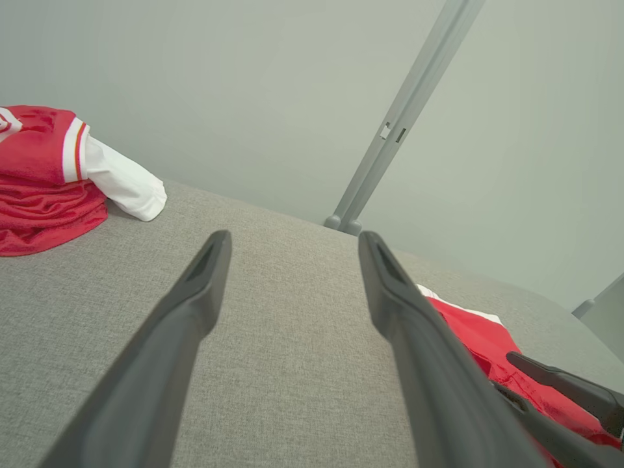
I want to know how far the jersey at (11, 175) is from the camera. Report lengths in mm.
Roughly 223 mm.
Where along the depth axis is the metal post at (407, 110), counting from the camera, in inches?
Roughly 26.3 in.
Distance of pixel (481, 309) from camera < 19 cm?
No
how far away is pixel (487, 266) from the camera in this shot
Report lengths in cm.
Roughly 95.2 cm from the viewpoint.
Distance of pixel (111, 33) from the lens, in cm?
Roughly 50.3 cm from the viewpoint.
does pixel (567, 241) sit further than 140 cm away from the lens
No
